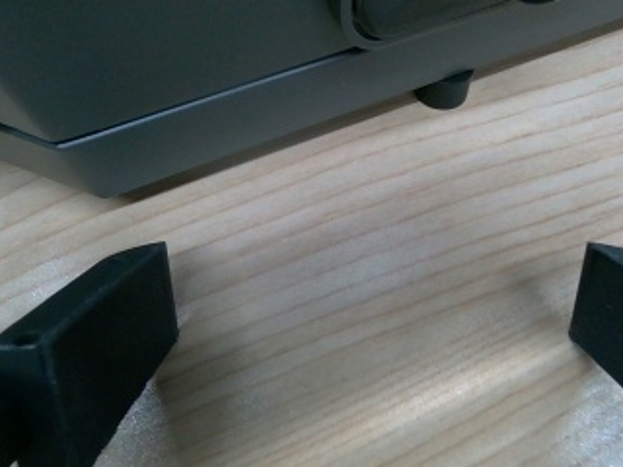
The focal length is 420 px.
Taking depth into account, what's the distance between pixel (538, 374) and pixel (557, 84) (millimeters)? 120 millimeters
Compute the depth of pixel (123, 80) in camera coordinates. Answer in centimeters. 10.7 centimeters
